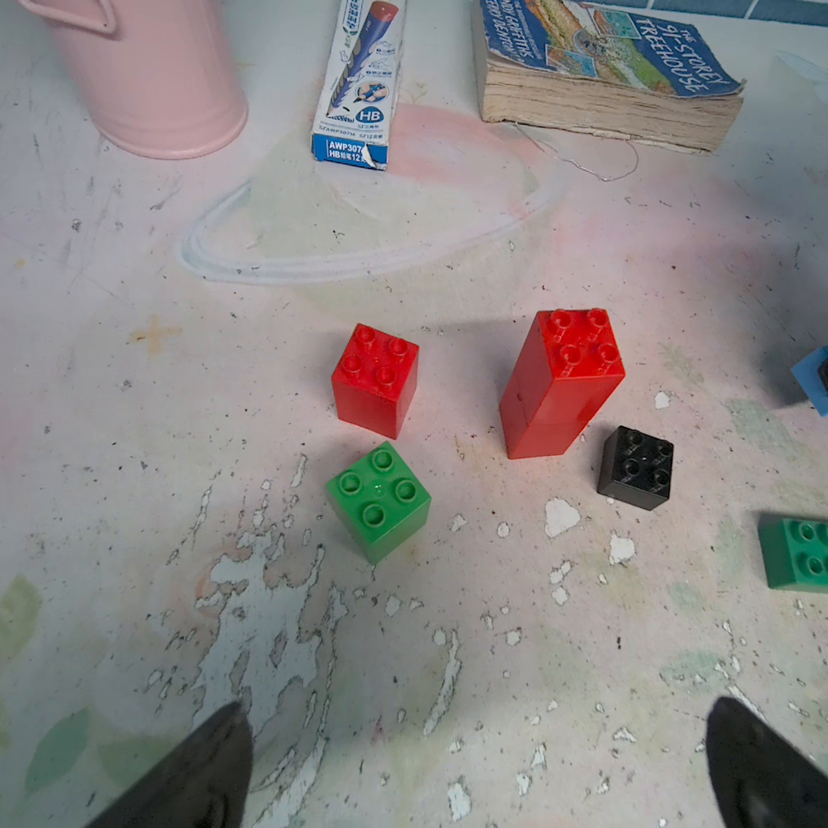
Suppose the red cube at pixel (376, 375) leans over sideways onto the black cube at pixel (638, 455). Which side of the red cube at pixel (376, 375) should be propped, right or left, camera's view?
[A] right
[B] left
[A]
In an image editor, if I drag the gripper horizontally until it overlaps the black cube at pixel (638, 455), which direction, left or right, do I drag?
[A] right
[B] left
[A]
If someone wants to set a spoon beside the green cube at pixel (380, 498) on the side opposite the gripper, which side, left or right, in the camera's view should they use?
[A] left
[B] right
[A]
